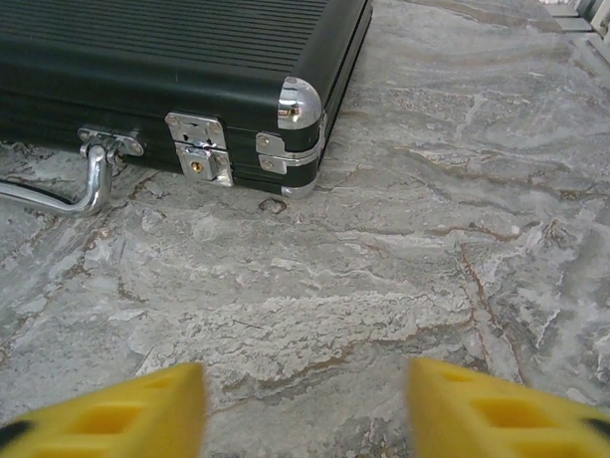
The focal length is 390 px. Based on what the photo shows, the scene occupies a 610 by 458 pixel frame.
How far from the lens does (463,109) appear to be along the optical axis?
0.841ft

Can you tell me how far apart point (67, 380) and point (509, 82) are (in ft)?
1.038

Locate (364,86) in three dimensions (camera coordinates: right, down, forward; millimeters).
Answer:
(42, -100, 273)

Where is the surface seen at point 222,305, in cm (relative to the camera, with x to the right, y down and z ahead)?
(-3.6, 3.3, 16.9)

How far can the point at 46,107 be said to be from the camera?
19.0 cm

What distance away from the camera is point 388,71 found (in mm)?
285

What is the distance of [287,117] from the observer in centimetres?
15.9

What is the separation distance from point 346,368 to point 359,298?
32mm

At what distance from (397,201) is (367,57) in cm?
14.7

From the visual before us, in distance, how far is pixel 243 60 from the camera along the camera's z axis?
170 millimetres

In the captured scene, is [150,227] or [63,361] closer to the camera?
[63,361]

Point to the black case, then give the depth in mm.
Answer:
(162, 43), 180 mm

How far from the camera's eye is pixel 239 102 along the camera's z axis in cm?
16.0

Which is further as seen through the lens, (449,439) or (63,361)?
(63,361)

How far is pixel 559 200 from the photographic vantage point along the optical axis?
0.207 meters

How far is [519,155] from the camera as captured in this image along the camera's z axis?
228 millimetres

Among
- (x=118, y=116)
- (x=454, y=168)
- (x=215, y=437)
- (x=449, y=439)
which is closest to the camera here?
(x=449, y=439)

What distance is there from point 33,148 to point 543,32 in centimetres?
39.1
